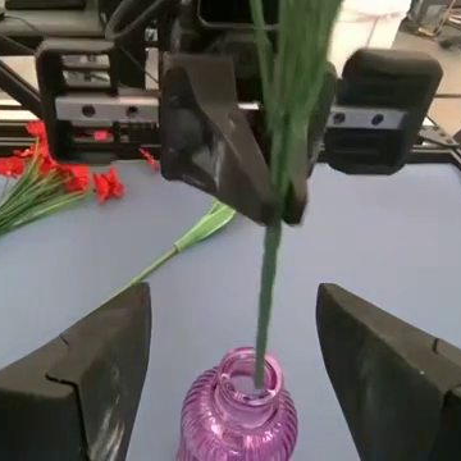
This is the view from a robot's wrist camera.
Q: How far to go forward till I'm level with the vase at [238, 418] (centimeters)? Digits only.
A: 5.3
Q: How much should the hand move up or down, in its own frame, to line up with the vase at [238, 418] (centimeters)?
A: 9.2 down
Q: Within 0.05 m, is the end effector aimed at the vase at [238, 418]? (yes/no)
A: No.
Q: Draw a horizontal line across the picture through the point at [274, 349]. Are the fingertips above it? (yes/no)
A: Yes.
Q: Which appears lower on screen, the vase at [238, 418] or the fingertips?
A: The vase at [238, 418].
